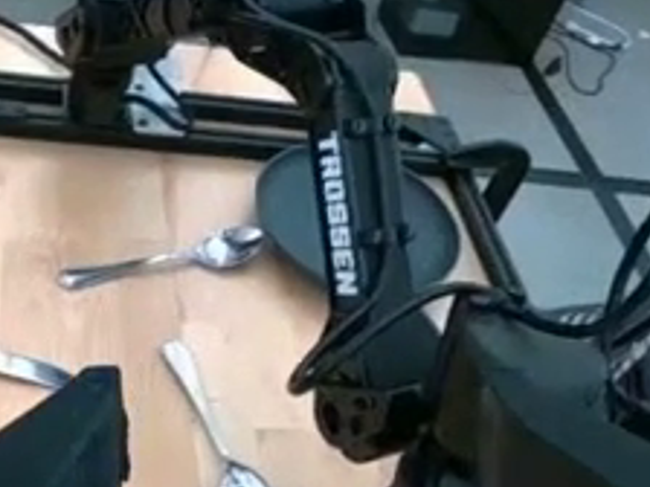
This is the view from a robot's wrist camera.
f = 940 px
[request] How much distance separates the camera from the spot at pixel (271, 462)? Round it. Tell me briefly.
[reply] Seen from the camera, the spot at pixel (271, 462) lies at a depth of 0.68 metres.
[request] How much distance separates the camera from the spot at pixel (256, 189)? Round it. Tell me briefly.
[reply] Seen from the camera, the spot at pixel (256, 189) lies at a depth of 0.84 metres.
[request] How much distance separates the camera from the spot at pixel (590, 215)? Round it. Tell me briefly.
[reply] Seen from the camera, the spot at pixel (590, 215) lies at a depth of 2.53 metres.
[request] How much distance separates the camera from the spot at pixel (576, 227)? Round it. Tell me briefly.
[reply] Seen from the camera, the spot at pixel (576, 227) lies at a depth of 2.48 metres.
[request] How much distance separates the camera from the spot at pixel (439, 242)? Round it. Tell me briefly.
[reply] Seen from the camera, the spot at pixel (439, 242) lies at a depth of 0.88 metres.
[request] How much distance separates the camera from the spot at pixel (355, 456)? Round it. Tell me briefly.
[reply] Seen from the camera, the spot at pixel (355, 456) lies at a depth of 0.51 metres.
